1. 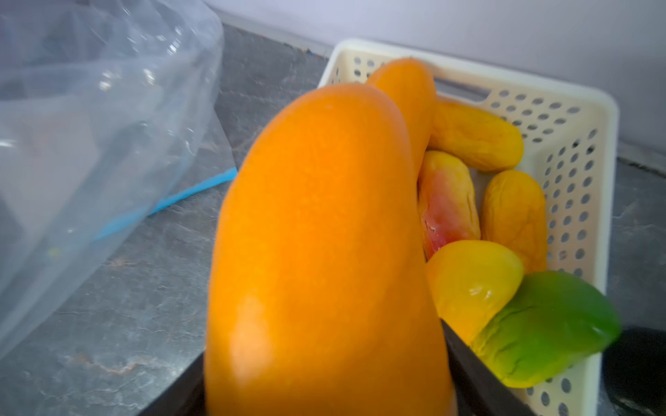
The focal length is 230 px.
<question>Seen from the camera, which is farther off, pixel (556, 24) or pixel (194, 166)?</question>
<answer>pixel (194, 166)</answer>
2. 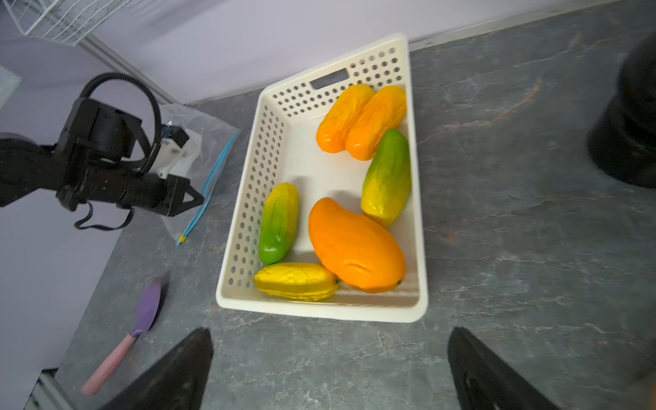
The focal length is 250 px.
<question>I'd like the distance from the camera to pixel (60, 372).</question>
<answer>55.1 centimetres</answer>
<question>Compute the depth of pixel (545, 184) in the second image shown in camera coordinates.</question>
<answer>26.9 centimetres</answer>
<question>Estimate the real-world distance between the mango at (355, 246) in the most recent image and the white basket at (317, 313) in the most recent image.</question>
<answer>7.7 centimetres</answer>
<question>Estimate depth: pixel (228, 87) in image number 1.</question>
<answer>34.5 centimetres</answer>
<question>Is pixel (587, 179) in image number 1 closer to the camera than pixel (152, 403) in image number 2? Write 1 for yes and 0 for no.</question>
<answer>0</answer>
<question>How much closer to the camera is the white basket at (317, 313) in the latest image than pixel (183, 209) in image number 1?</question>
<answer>5.3 centimetres</answer>
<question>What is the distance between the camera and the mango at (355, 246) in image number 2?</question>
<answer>27.2 centimetres</answer>
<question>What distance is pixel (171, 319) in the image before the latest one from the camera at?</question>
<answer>26.7 centimetres</answer>
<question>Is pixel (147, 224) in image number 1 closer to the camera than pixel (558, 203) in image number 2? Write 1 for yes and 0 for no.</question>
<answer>0</answer>
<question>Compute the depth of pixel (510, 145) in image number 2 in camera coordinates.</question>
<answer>29.8 centimetres</answer>
